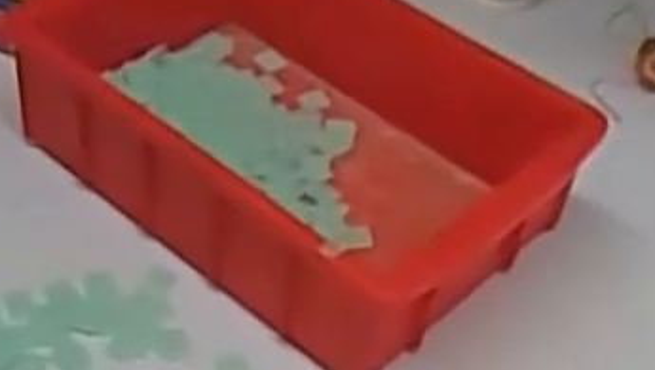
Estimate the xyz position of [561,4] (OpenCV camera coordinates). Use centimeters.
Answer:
(11.2, -8.7, 63.8)

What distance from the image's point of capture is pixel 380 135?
1.832 ft

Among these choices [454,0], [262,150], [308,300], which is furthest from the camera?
[454,0]

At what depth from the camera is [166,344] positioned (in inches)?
18.38

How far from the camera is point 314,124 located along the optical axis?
557 mm

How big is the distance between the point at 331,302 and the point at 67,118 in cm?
14.0

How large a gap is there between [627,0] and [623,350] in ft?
0.685

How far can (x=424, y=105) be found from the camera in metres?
0.535

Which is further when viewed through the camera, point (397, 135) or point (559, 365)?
point (397, 135)

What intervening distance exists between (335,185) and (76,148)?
0.105 meters

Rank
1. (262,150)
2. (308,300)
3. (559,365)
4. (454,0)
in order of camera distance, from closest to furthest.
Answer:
(308,300), (559,365), (262,150), (454,0)

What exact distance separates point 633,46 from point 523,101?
13.5cm

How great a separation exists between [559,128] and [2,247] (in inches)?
8.73

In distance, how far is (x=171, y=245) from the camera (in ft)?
1.619

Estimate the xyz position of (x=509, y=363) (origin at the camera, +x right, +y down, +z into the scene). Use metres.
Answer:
(0.067, 0.066, 0.486)

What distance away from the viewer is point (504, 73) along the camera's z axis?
19.45 inches

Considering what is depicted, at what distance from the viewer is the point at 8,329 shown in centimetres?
46.3

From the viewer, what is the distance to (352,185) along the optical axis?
0.533 meters

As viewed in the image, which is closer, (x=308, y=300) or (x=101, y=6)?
(x=308, y=300)

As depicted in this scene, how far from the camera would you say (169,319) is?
477 mm

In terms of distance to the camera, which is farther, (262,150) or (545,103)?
(262,150)

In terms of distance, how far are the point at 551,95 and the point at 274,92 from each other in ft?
0.446

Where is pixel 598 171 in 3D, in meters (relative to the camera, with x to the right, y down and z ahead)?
(0.114, -0.006, 0.558)
